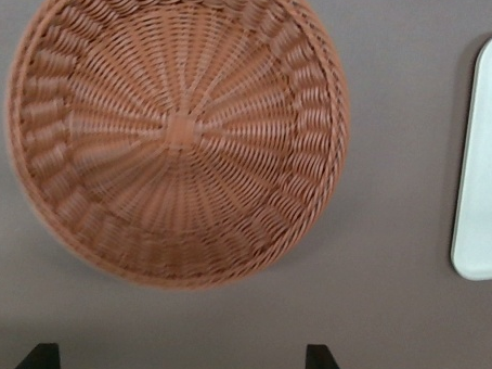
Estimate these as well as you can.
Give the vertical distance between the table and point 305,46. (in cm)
4.7 cm

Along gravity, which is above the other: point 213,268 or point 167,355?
point 213,268

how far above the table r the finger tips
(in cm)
27.9 cm

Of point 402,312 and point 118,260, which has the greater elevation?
point 118,260

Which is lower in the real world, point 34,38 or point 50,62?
point 50,62

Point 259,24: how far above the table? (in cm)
2.3 cm

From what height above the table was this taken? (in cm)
41.9 cm

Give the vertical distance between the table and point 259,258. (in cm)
5.4 cm

